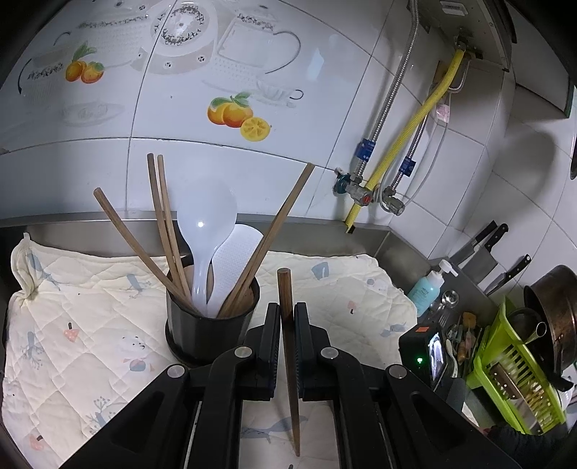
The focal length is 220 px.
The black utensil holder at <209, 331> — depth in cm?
19.6
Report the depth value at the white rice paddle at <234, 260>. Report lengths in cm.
26.1
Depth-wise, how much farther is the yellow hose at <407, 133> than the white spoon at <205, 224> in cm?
10.8
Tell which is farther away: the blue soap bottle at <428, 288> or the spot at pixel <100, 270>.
blue soap bottle at <428, 288>
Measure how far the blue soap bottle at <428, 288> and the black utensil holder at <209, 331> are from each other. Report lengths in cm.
49.7
